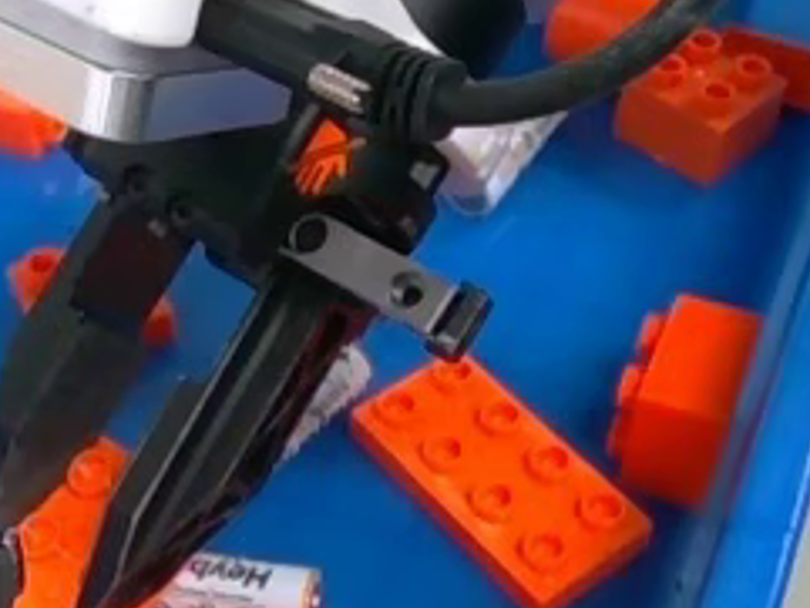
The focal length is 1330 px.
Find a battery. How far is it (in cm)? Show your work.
Position in the image: (223, 589)
Opposite edges: (173, 582), (319, 606)
Size in pixels = sqrt((319 - 173)**2 + (606 - 582)**2) = 148 px
Real size ~ 2.8 cm
Distance from the camera = focal length * real size / size in pixels = 1330 * 2.8 / 148 = 25.2 cm
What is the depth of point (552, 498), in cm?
25.8
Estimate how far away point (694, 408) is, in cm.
25.1
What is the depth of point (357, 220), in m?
0.216
